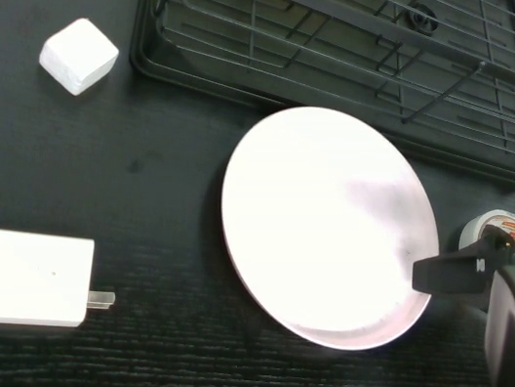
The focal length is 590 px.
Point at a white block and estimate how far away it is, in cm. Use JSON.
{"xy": [44, 279], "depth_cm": 33.6}
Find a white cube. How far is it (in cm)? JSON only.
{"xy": [78, 56], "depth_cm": 40.8}
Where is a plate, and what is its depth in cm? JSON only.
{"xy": [327, 226], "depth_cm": 47.4}
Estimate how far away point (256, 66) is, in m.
0.495
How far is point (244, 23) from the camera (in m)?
0.503
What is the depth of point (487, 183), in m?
0.598
